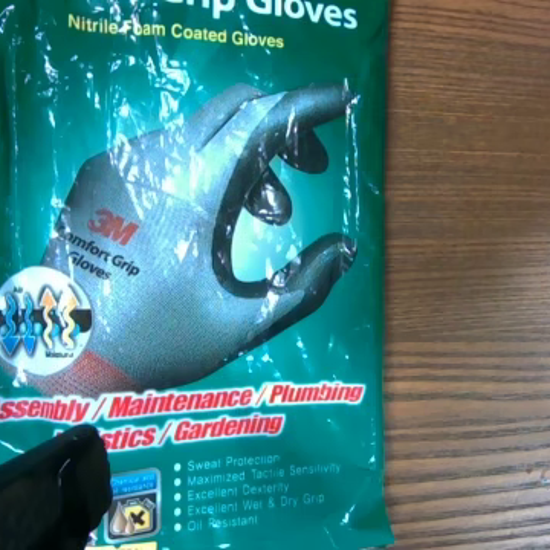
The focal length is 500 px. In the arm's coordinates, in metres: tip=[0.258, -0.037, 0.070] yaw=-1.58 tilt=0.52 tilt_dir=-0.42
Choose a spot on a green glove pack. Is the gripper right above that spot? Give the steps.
Green glove pack: at (173, 119)
Where the gripper would land: (296, 380)
Error right in the image ≈ -0.040 m
Error up in the image ≈ 0.082 m
Image right, in the arm's axes = (cos(yaw), sin(yaw)) = (cos(-1.58), sin(-1.58)) = (-0.009, -1.000)
Image up, in the arm's axes = (-sin(yaw), cos(yaw)) = (1.000, -0.009)
Move = error right × image right + error up × image up = -0.040 × (-0.009, -1.000) + 0.082 × (1.000, -0.009) = (0.082, 0.039) m
New position = tip + move = (0.258, -0.037) + (0.082, 0.039) = (0.340, 0.002) m
Length of the move = √(0.082² + 0.039²) = 0.091 m
Lined up (within 0.02 m)? 0.091 ≥ 0.02, so no
